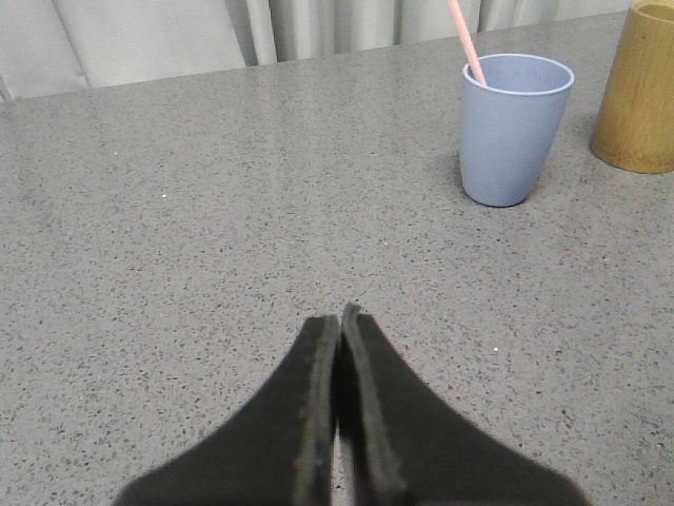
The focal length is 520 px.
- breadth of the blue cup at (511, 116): 6.8 cm
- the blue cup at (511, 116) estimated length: 11.8 cm
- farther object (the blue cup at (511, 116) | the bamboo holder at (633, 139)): The bamboo holder
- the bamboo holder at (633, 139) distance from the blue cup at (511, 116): 15.6 cm
